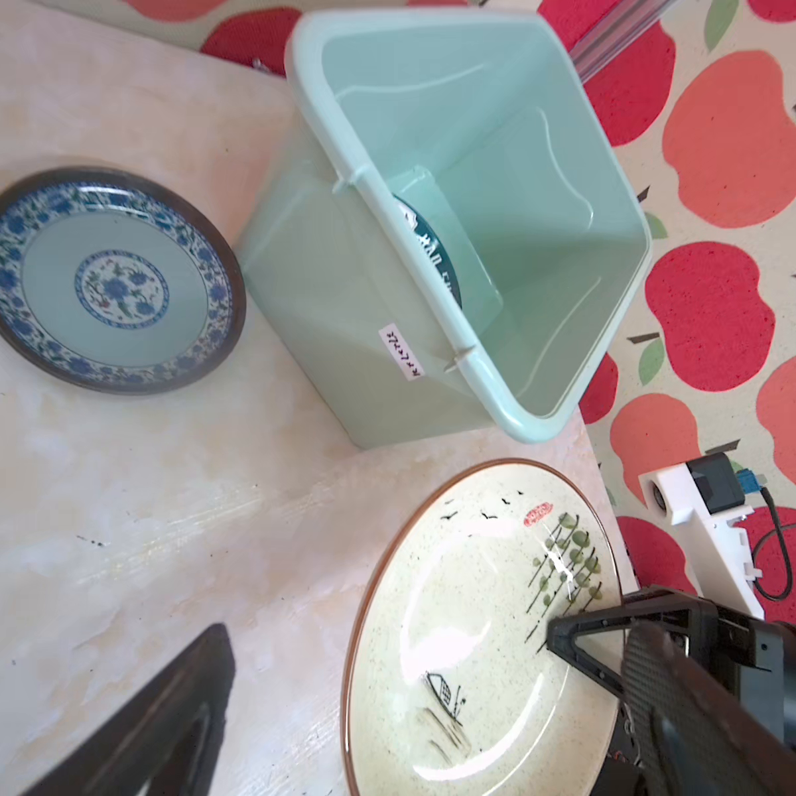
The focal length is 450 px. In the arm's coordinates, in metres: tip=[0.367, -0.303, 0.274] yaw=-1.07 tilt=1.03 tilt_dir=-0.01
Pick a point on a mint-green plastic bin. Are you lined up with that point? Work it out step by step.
Mint-green plastic bin: at (356, 187)
Where the gripper would land if it went straight down: (165, 605)
Offset right in the picture ≈ 0.019 m
Offset up in the picture ≈ 0.190 m
Picture right, in the arm's axes = (cos(yaw), sin(yaw)) = (cos(-1.07), sin(-1.07)) = (0.480, -0.877)
Picture up, in the arm's axes = (-sin(yaw), cos(yaw)) = (0.877, 0.480)
Move = offset right × picture right + offset up × picture up = 0.019 × (0.480, -0.877) + 0.190 × (0.877, 0.480) = (0.176, 0.075) m
Target = tip + move = (0.367, -0.303) + (0.176, 0.075) = (0.543, -0.228) m
Distance to move = √(0.176² + 0.075²) = 0.191 m
Lined up (within 0.02 m)? 0.191 ≥ 0.02, so no
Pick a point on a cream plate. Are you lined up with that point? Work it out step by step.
Cream plate: at (465, 621)
Where the gripper would land if it went straight down: (165, 605)
Offset right in the picture ≈ 0.108 m
Offset up in the picture ≈ -0.007 m
Picture right, in the arm's axes = (cos(yaw), sin(yaw)) = (cos(-1.07), sin(-1.07)) = (0.480, -0.877)
Picture up, in the arm's axes = (-sin(yaw), cos(yaw)) = (0.877, 0.480)
Move = offset right × picture right + offset up × picture up = 0.108 × (0.480, -0.877) + (-0.007) × (0.877, 0.480) = (0.046, -0.098) m
Target = tip + move = (0.367, -0.303) + (0.046, -0.098) = (0.413, -0.401) m
Distance to move = √(0.046² + (-0.098)²) = 0.108 m
Lined up (within 0.02 m)? 0.108 ≥ 0.02, so no
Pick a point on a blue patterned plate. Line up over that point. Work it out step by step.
Blue patterned plate: at (106, 278)
Where the gripper would land if it went straight down: (165, 605)
Offset right in the picture ≈ -0.073 m
Offset up in the picture ≈ 0.193 m
Picture right, in the arm's axes = (cos(yaw), sin(yaw)) = (cos(-1.07), sin(-1.07)) = (0.480, -0.877)
Picture up, in the arm's axes = (-sin(yaw), cos(yaw)) = (0.877, 0.480)
Move = offset right × picture right + offset up × picture up = -0.073 × (0.480, -0.877) + 0.193 × (0.877, 0.480) = (0.134, 0.157) m
Target = tip + move = (0.367, -0.303) + (0.134, 0.157) = (0.501, -0.146) m
Distance to move = √(0.134² + 0.157²) = 0.206 m
Already lined up (within 0.02 m)? 0.206 ≥ 0.02, so no
